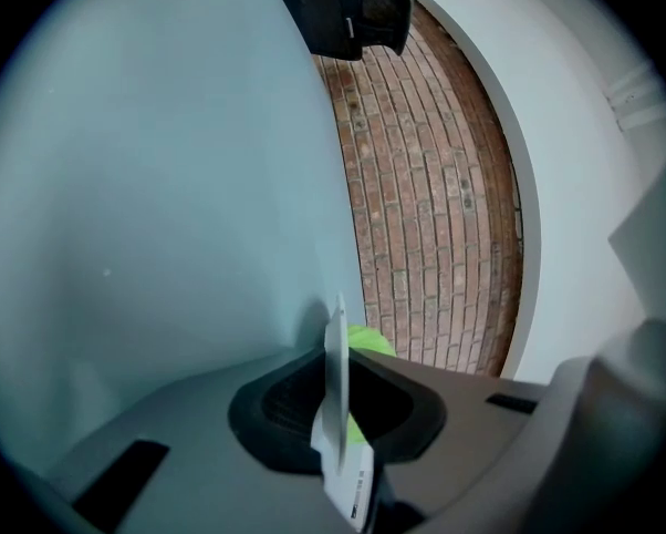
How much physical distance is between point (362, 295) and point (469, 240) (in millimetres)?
449

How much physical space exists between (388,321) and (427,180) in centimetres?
54.9

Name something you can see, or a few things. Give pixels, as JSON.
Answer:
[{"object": "plate", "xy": [335, 332]}]

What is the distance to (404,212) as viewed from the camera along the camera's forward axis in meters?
0.541

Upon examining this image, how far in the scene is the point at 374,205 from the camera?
21.98 inches

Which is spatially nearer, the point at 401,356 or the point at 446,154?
the point at 446,154

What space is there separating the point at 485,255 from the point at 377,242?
421 mm

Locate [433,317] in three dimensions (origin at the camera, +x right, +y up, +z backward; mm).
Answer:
(394, -198, -584)

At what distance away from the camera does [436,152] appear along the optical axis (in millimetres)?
473

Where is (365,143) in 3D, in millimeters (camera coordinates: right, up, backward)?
(118, 449, -520)

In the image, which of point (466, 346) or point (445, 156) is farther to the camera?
point (466, 346)

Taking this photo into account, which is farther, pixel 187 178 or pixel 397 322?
pixel 397 322

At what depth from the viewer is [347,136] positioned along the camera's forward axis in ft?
1.729

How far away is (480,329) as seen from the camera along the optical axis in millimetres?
545

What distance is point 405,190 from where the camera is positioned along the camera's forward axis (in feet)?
1.726

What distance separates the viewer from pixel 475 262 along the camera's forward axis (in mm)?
512

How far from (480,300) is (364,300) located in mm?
476

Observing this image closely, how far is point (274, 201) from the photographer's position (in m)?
0.129
